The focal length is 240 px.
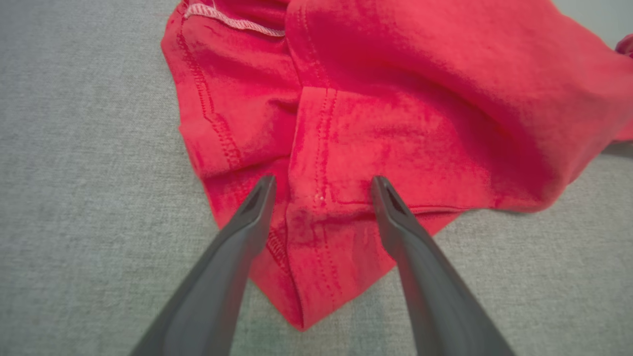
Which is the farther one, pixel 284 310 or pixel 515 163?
pixel 515 163

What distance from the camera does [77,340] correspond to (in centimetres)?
8.4

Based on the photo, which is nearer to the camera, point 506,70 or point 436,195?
point 506,70

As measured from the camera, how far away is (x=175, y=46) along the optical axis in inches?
5.33

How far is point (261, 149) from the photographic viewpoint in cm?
11.1

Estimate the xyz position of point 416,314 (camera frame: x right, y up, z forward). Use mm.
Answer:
(27, -39, 64)

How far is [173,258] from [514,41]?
6.89 inches

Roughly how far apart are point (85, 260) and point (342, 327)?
11.1cm

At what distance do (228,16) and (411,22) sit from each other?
10.5 centimetres

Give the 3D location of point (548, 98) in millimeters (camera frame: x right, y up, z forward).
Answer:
(93, 29, 94)

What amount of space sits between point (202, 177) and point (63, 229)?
0.218 feet

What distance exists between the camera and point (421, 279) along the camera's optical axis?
0.212ft

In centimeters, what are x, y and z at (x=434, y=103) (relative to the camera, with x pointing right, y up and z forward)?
(5.8, 3.3, 12.0)

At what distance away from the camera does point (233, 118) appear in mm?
108

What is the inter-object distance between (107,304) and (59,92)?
0.125 meters

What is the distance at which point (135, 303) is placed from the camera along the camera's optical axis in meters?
0.092

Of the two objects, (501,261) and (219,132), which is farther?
(501,261)

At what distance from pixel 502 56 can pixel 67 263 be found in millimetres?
204

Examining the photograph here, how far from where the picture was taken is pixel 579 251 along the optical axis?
0.130 metres

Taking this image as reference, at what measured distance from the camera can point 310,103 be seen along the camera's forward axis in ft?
0.395

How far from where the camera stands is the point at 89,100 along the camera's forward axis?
13.1 centimetres
